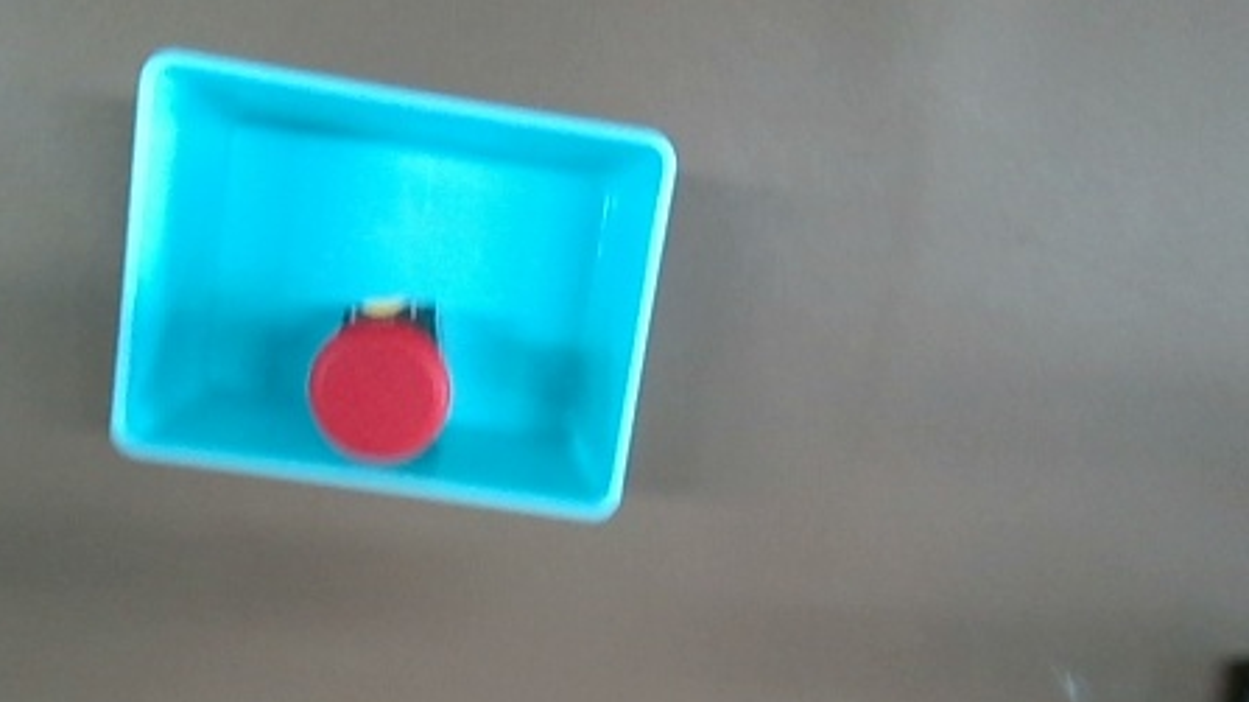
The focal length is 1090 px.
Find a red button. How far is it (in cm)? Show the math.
Position in the image: (381, 387)
Edge pixels: (311, 391), (448, 391)
Size in the image = 448 - 311 = 137 px
Physical size ≈ 3.7 cm
Depth = focal length · physical size / size in the image = 1090 · 3.7 / 137 = 29.4 cm
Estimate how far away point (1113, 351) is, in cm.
38.5
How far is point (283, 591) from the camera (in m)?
0.383
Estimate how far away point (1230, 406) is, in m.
0.392
